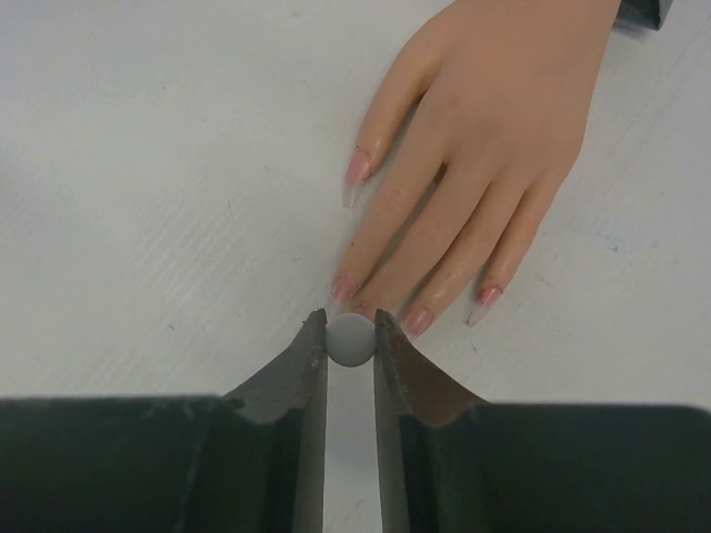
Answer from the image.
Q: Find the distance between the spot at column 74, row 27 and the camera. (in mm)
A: 203 mm
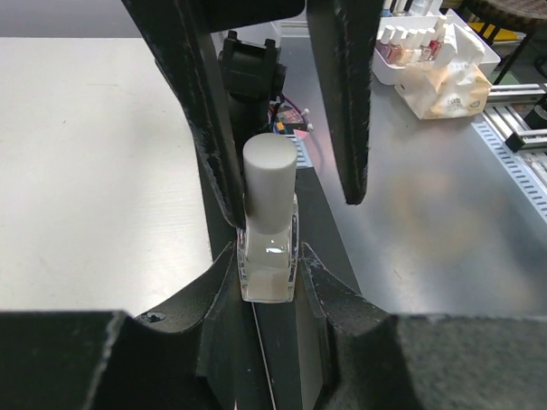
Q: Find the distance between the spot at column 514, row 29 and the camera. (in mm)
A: 1410 mm
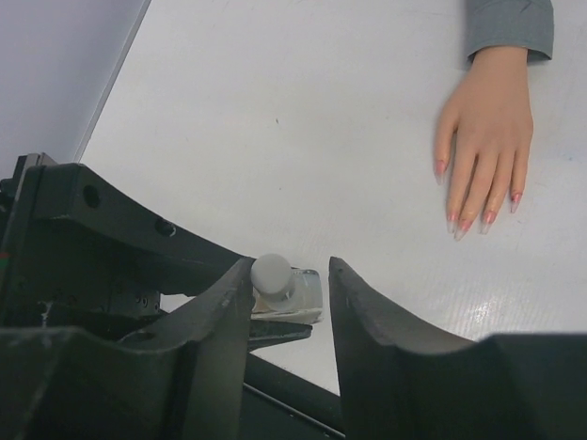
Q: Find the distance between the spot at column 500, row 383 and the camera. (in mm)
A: 34 mm
